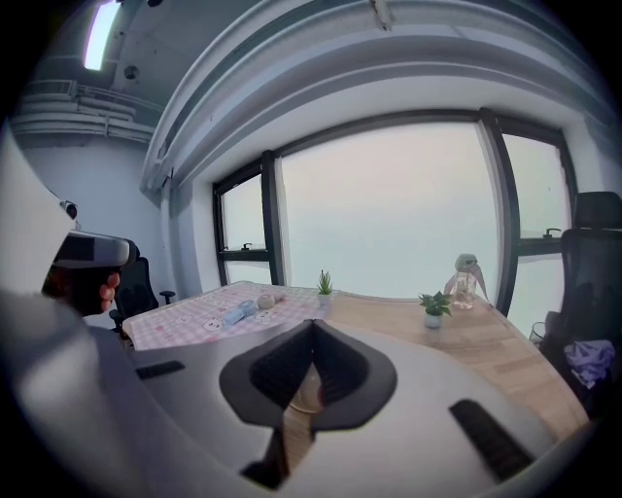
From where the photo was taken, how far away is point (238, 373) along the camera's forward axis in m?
0.045

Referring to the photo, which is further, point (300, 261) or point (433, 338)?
point (300, 261)

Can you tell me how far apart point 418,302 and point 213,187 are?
2.171 metres

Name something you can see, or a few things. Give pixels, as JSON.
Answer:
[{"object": "bowl", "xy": [306, 394]}]

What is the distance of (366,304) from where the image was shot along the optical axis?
0.534 metres

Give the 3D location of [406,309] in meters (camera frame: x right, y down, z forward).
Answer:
(0.326, 0.220, 0.449)

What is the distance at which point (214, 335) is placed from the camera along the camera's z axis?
37.4 centimetres

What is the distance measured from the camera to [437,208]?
0.715 meters

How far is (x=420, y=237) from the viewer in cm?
78.1

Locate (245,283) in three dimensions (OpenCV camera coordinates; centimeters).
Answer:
(-47.8, 24.6, 93.7)

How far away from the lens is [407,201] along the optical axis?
2.601 feet

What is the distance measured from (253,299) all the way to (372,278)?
29.30 inches

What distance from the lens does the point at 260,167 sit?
3.865ft

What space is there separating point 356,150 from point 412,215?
58.1 centimetres

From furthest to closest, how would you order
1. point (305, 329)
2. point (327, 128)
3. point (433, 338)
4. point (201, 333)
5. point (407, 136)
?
1. point (327, 128)
2. point (407, 136)
3. point (201, 333)
4. point (433, 338)
5. point (305, 329)

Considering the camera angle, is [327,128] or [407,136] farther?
[327,128]

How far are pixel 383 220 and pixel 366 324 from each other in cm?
67.5

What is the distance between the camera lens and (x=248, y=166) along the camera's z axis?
1.253 meters
